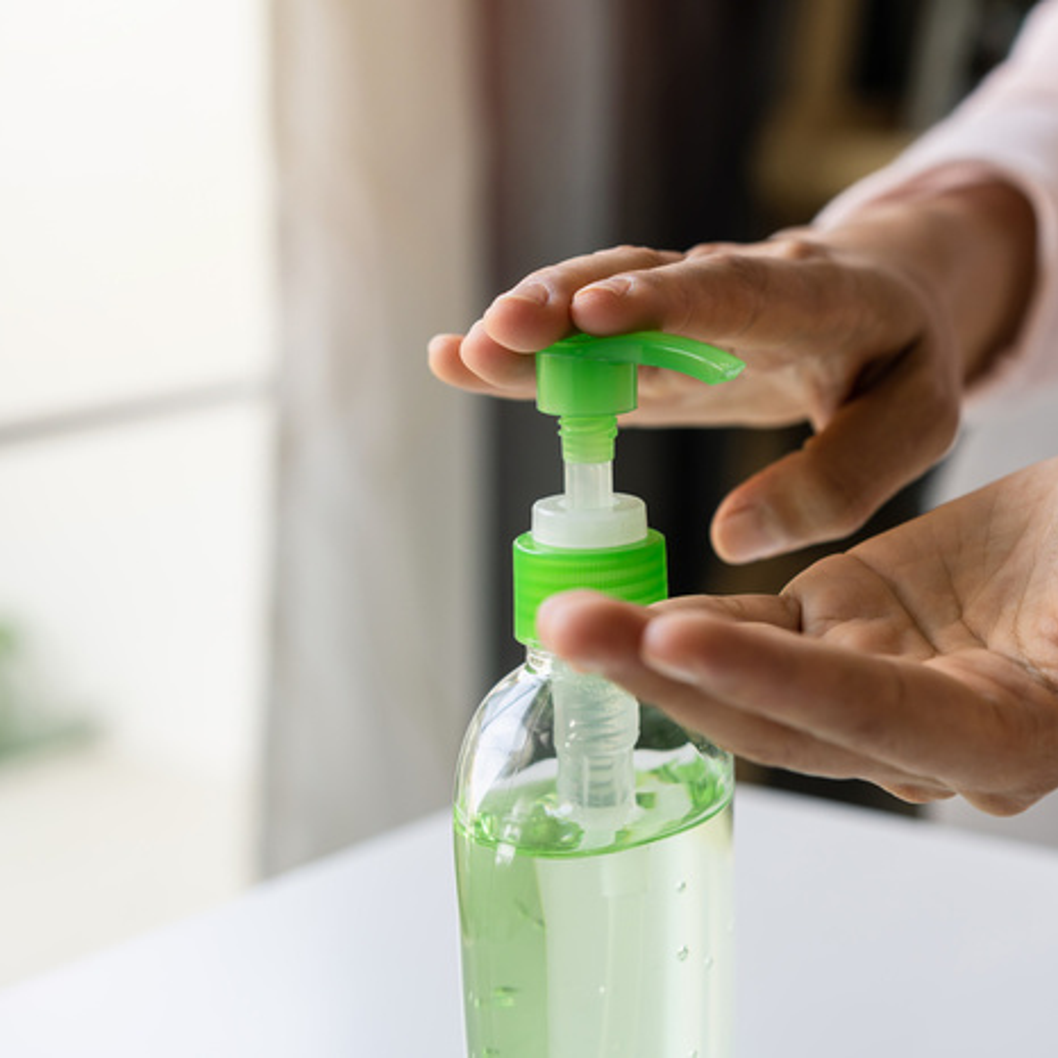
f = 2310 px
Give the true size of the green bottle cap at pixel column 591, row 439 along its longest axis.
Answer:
~68 mm
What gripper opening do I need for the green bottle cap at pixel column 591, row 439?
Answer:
~27 mm
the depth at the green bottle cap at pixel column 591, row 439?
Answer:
~489 mm
